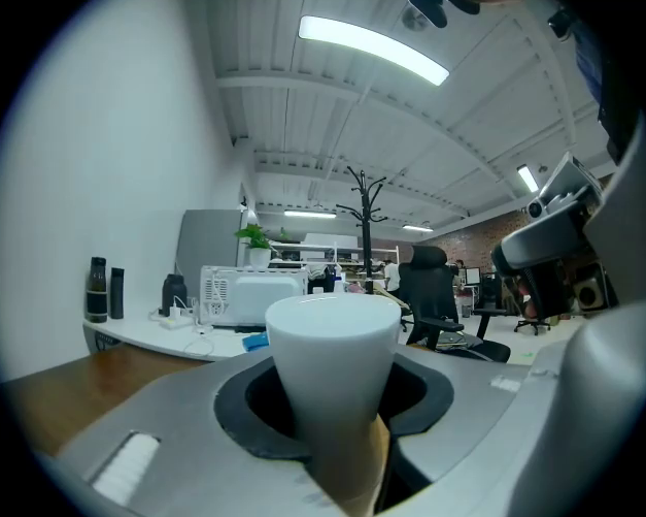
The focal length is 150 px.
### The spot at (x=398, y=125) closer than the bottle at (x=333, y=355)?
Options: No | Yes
No

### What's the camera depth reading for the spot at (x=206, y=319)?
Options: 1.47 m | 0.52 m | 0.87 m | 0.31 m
0.52 m

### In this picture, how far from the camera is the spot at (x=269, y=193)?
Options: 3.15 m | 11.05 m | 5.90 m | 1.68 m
3.15 m

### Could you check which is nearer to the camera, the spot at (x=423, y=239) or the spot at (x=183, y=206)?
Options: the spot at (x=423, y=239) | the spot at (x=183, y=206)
the spot at (x=183, y=206)

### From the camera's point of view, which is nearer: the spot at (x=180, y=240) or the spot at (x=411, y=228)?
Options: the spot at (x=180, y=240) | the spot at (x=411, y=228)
the spot at (x=180, y=240)

